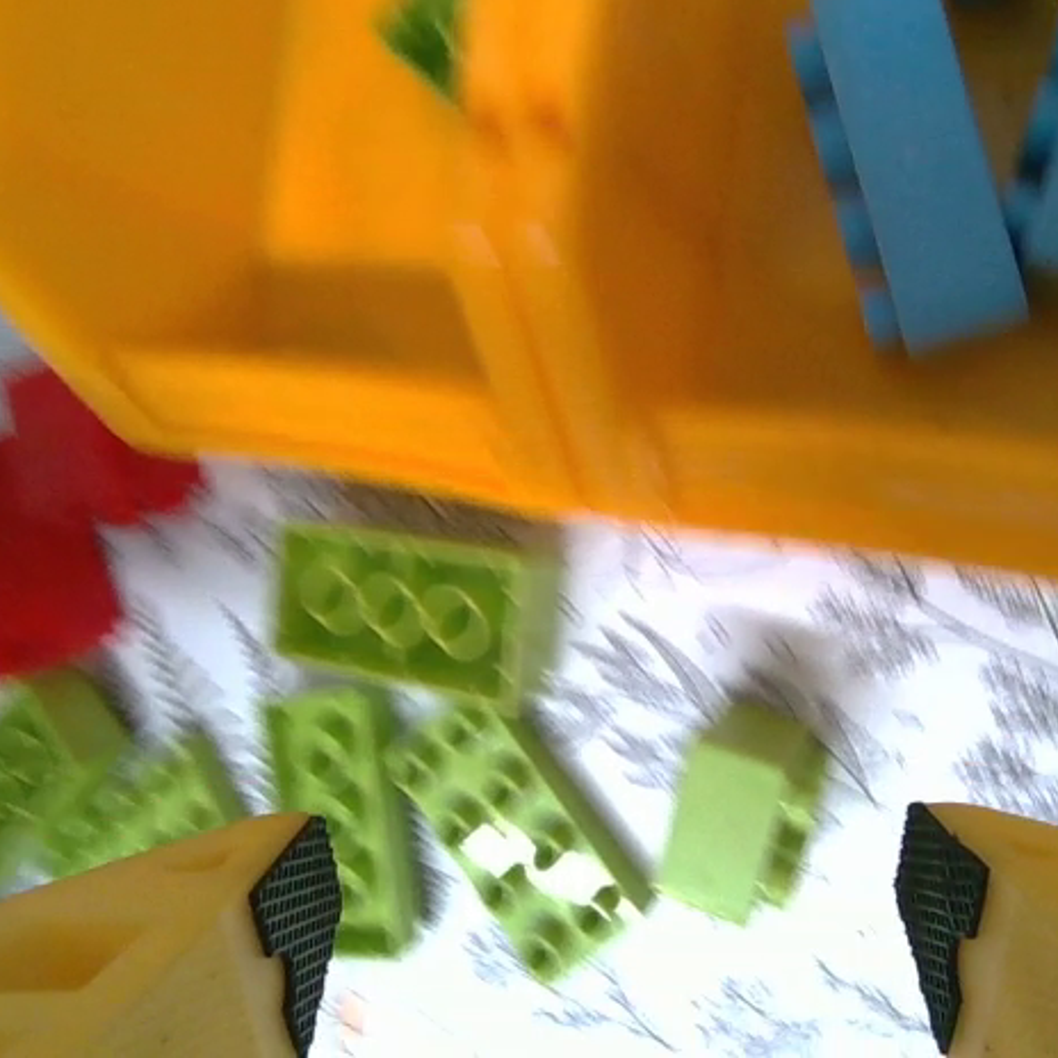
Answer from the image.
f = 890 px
Which way should the wrist camera pan, right or left, to bring the green lego seen at (x=334, y=737) to the middle of the image? Return JSON.
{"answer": "left"}

Which way should the green lego seen at (x=334, y=737) slide to reach the farther side edge of the photo, left or right? Return JSON.
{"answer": "right"}

